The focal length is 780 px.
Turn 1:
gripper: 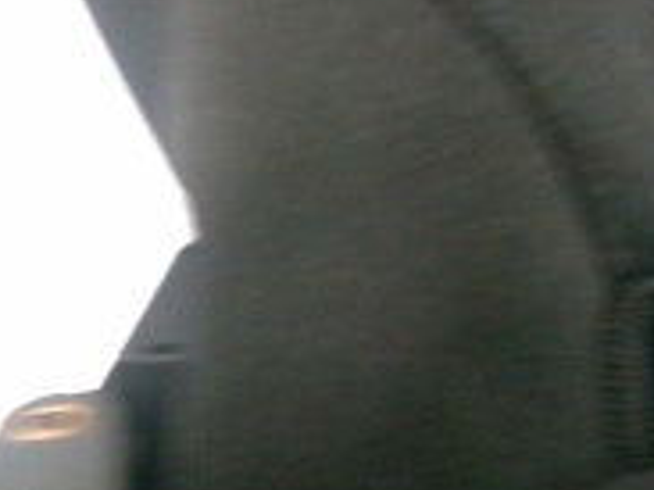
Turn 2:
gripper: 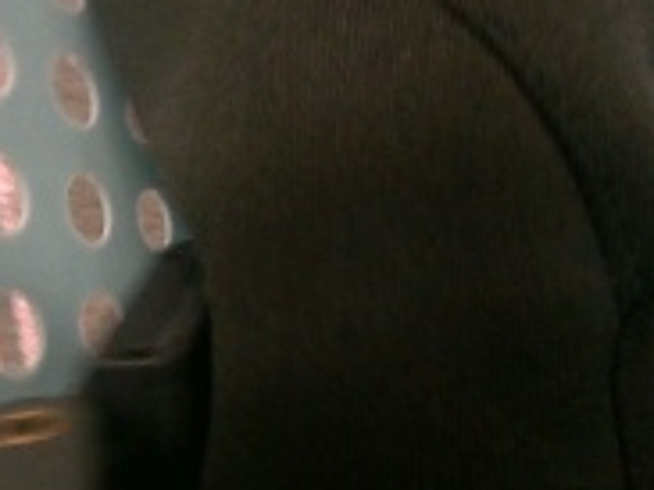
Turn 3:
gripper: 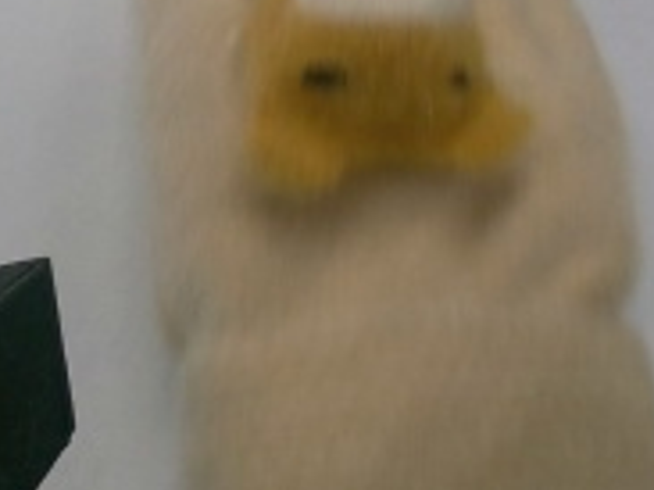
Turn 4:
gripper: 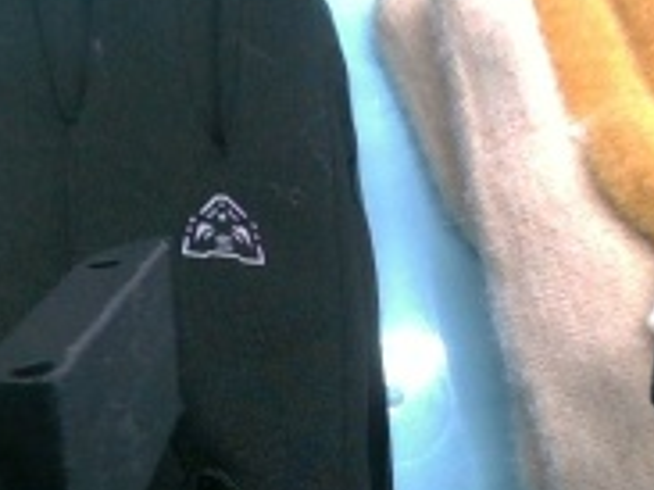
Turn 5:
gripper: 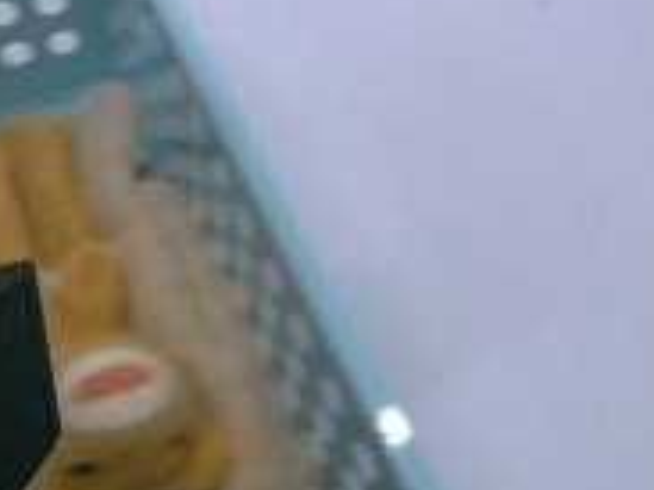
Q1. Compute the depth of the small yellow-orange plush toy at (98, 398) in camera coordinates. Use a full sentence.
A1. The depth of the small yellow-orange plush toy at (98, 398) is 16.5 centimetres.

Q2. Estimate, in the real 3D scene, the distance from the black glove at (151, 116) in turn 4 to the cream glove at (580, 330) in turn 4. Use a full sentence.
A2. The 3D distance between the black glove at (151, 116) in turn 4 and the cream glove at (580, 330) in turn 4 comes to 8.7 centimetres.

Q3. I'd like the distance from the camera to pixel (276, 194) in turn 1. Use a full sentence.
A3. The estimated depth of pixel (276, 194) in turn 1 from the camera is 8.6 centimetres.

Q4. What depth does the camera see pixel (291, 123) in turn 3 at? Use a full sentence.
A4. Pixel (291, 123) in turn 3 lies at roughly 13.2 centimetres from the camera.

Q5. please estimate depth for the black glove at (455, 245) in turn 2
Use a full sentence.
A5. The range from the camera to the black glove at (455, 245) in turn 2 is 7.2 centimetres.

